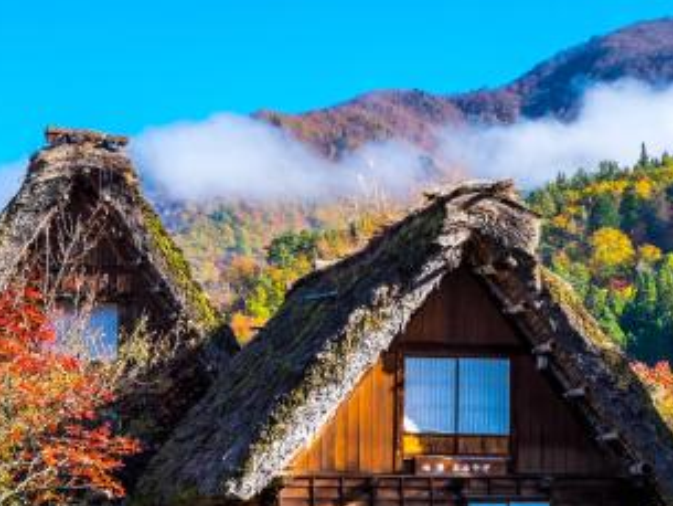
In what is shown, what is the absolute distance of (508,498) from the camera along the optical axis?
2158cm

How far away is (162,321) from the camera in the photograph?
26.7 m

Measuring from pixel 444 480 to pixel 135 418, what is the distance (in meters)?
6.50

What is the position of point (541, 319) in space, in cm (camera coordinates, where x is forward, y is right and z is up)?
(2131, 287, -94)

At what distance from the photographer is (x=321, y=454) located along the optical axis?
67.4 feet

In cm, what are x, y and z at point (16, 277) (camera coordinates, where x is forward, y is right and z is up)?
(2603, -564, -42)

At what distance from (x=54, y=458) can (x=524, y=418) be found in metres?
6.90

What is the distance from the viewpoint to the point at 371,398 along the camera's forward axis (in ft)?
69.3

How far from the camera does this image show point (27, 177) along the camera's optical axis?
2619 centimetres

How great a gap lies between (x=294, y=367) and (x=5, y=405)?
4.18 metres

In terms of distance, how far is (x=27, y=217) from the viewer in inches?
1021

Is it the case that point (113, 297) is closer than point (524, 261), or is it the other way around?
point (524, 261)

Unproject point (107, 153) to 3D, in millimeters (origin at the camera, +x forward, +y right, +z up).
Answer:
(27034, -4164, 1811)

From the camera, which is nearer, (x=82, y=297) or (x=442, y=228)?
(x=442, y=228)

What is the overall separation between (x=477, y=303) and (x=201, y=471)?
478 centimetres

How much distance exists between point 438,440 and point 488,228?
3148 millimetres

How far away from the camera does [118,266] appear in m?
27.2

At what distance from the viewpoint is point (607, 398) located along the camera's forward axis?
21016 millimetres

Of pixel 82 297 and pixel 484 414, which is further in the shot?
pixel 82 297

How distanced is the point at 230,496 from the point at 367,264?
5.39 metres
